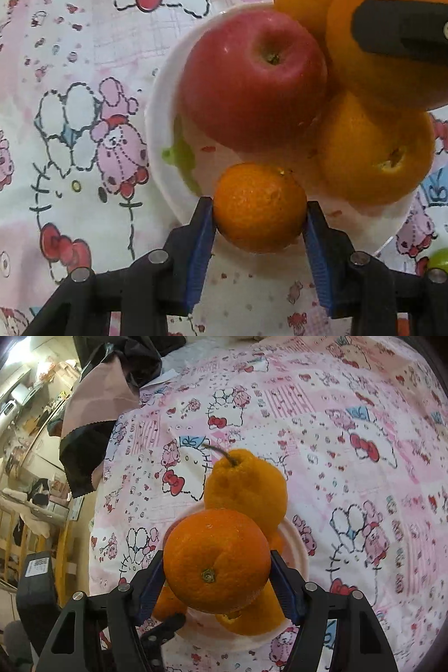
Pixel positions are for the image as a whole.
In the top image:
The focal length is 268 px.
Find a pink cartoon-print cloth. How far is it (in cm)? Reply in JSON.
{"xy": [74, 43], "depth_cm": 16.2}
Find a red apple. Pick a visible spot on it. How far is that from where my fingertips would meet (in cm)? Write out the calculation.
Where the fingertips would meet: pixel (257, 208), depth ≈ 13.1 cm
Red apple: pixel (252, 78), depth ≈ 12.2 cm
Ahead = object depth - fingertip depth = 12.2 - 13.1 = -0.9 cm
Right of the fingertips ≈ -0.2 cm
Down from the fingertips ≈ -6.3 cm
Distance = √(ahead² + right² + down²) = √((-0.9)² + (-0.2)² + (-6.3)²) = 6.4 cm
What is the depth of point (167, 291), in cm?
6.4
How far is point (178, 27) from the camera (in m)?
0.189
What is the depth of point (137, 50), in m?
0.176
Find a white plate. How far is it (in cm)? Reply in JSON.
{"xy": [163, 117], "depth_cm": 15.2}
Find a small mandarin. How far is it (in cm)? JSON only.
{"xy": [260, 207], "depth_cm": 10.8}
